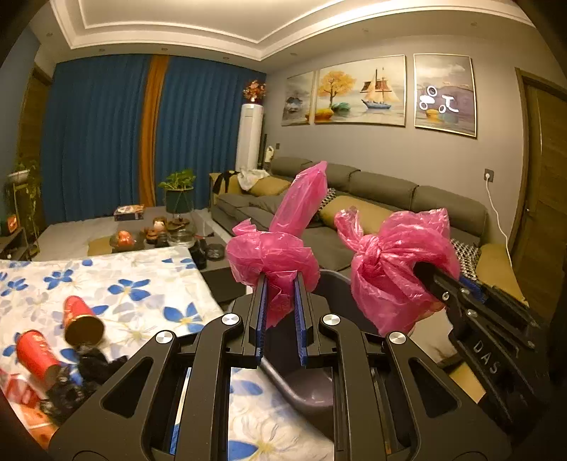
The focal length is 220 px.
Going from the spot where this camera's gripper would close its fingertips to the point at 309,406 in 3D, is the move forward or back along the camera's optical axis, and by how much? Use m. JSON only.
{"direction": "forward", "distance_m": 0.031}

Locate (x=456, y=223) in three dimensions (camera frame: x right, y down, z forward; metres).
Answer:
(1.276, -0.017, 1.189)

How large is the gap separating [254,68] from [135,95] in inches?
77.24

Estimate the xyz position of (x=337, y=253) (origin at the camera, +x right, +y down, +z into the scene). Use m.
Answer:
(0.351, 0.170, 1.307)

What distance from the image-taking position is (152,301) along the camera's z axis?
13.65 inches

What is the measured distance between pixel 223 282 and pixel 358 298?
0.890 m

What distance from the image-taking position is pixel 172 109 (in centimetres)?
252.3

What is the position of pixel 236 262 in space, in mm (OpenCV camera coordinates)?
(-27, 22, 128)

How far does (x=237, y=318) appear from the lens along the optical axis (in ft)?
0.257

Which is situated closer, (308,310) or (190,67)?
(308,310)

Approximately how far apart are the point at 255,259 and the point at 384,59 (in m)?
2.462

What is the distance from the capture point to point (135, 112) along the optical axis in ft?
7.241

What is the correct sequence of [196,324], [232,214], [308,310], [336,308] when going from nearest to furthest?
[308,310], [196,324], [336,308], [232,214]

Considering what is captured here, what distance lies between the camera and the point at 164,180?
283.5 cm

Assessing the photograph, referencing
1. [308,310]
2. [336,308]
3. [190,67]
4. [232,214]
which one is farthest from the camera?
[190,67]

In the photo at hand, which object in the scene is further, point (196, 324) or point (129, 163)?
point (129, 163)

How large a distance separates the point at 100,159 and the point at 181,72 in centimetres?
171.6

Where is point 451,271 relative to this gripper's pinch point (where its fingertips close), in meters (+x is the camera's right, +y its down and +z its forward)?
(0.140, 0.003, 0.003)

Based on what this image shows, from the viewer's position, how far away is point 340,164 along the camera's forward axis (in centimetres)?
215.7

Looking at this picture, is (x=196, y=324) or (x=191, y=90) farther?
(x=191, y=90)

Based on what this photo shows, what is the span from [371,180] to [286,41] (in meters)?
2.179

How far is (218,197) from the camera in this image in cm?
251.6

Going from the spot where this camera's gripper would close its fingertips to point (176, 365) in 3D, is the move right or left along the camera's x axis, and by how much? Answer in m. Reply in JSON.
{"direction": "left", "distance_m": 0.036}

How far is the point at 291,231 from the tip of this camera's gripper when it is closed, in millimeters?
35

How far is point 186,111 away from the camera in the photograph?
2666 mm

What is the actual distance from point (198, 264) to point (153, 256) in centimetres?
42.7

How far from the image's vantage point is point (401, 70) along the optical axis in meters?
1.421
